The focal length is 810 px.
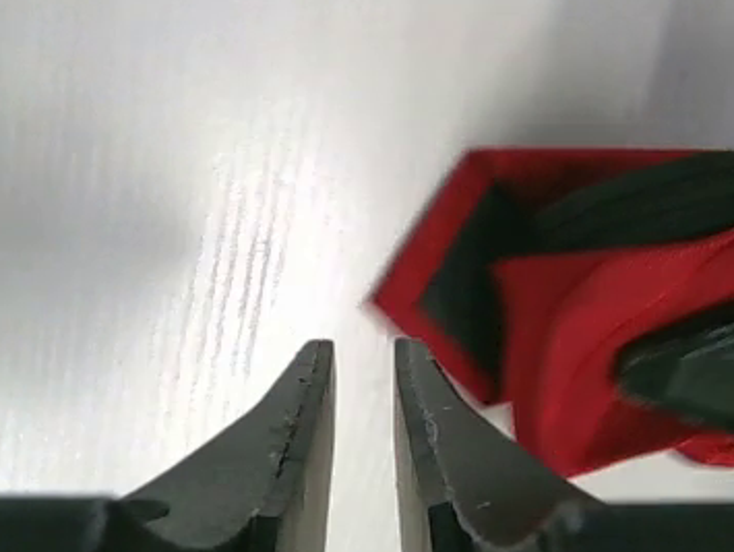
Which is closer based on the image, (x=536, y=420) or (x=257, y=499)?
(x=257, y=499)

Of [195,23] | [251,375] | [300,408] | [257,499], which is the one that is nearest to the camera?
[257,499]

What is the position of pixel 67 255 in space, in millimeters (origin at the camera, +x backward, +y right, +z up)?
(-175, -66, 5)

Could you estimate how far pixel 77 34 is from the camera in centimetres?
16.6

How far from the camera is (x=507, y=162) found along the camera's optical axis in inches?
8.76

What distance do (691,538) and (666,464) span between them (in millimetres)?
275

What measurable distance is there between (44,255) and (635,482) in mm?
209

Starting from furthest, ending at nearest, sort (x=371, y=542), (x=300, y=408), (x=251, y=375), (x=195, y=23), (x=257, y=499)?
(x=371, y=542)
(x=251, y=375)
(x=195, y=23)
(x=300, y=408)
(x=257, y=499)

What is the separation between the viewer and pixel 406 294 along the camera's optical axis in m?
0.22

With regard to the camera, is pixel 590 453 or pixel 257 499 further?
pixel 590 453

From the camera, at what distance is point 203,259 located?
7.47 inches

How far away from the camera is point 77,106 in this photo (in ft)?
0.56

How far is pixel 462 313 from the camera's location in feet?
0.74

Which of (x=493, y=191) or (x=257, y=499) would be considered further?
(x=493, y=191)

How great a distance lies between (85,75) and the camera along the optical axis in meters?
0.17

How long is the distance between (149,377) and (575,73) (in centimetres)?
14.3

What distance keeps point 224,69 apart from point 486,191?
8.0cm

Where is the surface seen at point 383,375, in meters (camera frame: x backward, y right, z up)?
(-0.221, 0.004, -0.027)

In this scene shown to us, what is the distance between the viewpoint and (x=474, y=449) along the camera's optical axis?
0.09 m

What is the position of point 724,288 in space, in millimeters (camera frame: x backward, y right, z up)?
(-194, 86, -3)

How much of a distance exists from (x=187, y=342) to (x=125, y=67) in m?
0.07

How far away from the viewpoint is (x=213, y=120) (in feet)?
0.60

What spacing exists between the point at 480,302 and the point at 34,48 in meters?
0.13
